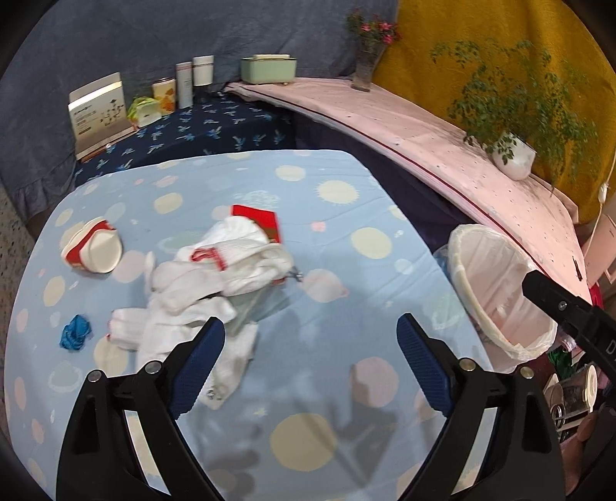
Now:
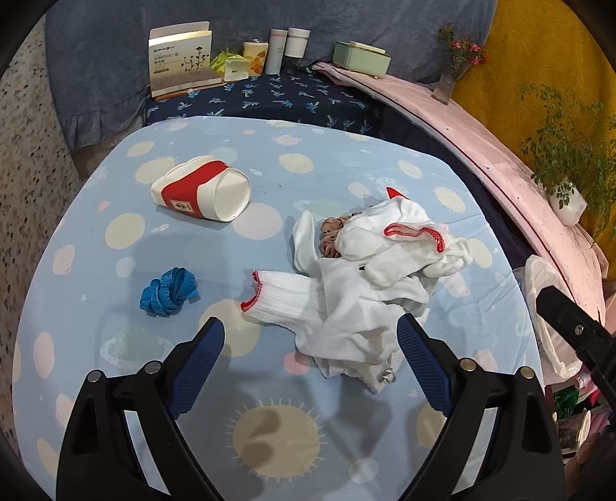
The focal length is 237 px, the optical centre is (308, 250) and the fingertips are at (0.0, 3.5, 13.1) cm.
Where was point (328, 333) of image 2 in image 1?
[141, 355]
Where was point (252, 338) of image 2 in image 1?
[123, 363]
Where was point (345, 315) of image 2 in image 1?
[148, 341]
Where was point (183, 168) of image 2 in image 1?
[79, 234]
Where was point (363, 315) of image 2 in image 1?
[165, 339]
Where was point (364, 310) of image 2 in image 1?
[166, 335]
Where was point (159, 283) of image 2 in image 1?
[68, 328]
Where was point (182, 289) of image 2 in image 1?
[79, 330]
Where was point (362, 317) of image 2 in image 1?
[163, 341]
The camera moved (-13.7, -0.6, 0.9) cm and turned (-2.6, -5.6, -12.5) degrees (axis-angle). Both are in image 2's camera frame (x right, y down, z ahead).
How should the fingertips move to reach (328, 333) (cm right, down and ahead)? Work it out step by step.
Match in image 1: (141, 355)
Lens distortion: too large to triangulate
Depth ≈ 13.6 cm
Right of the camera ≈ 1.2 cm
Down from the camera ≈ 5.0 cm
From the fingertips = (right, down, depth) - fingertips = (1.2, 5.0, 13.6) - (0.0, 3.5, 13.1) = (1.2, 1.5, 0.5) cm
Between the fingers? maybe
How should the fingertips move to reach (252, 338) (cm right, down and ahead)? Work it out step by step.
Match in image 1: (123, 363)
Lens distortion: too large to triangulate
Depth ≈ 16.7 cm
Right of the camera ≈ -4.3 cm
Down from the camera ≈ 6.7 cm
From the fingertips = (right, down, depth) - fingertips = (-4.3, 6.7, 16.7) - (0.0, 3.5, 13.1) = (-4.3, 3.2, 3.6) cm
Between the fingers? no
